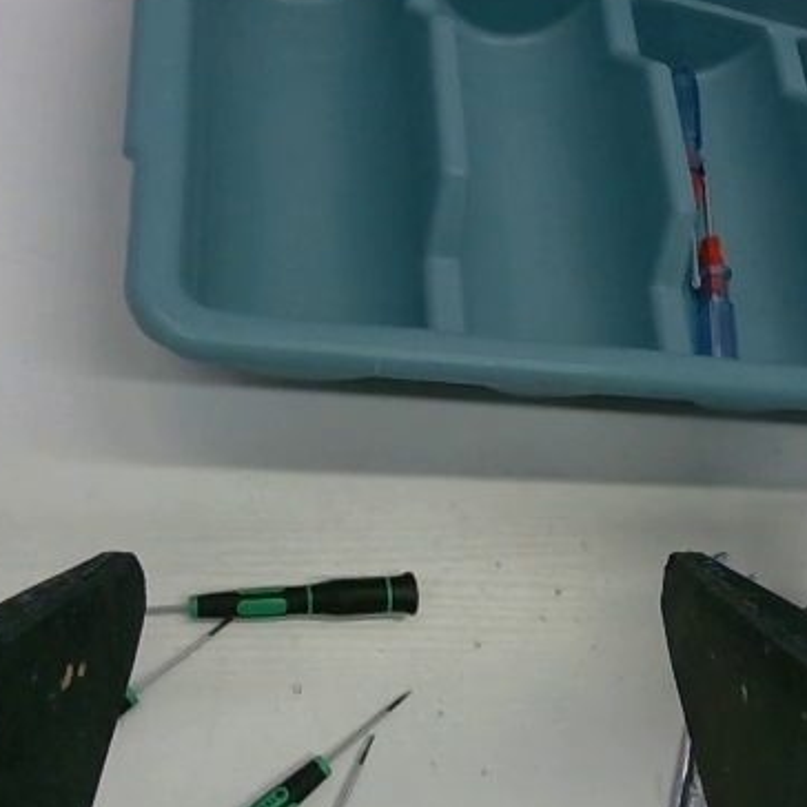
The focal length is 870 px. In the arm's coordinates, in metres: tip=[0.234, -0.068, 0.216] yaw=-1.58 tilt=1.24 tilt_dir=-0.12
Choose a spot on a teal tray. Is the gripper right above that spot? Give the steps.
Teal tray: at (495, 364)
Going straight down, the gripper lands at: (244, 692)
Error right in the picture ≈ 0.078 m
Error up in the picture ≈ 0.119 m
Picture right, in the arm's axes = (cos(yaw), sin(yaw)) = (cos(-1.58), sin(-1.58)) = (-0.009, -1.000)
Picture up, in the arm's axes = (-sin(yaw), cos(yaw)) = (1.000, -0.009)
Move = error right × picture right + error up × picture up = 0.078 × (-0.009, -1.000) + 0.119 × (1.000, -0.009) = (0.118, -0.079) m
New position = tip + move = (0.234, -0.068) + (0.118, -0.079) = (0.352, -0.147) m
Distance to move = √(0.118² + (-0.079)²) = 0.142 m
Lined up (within 0.02 m)? 0.142 ≥ 0.02, so no
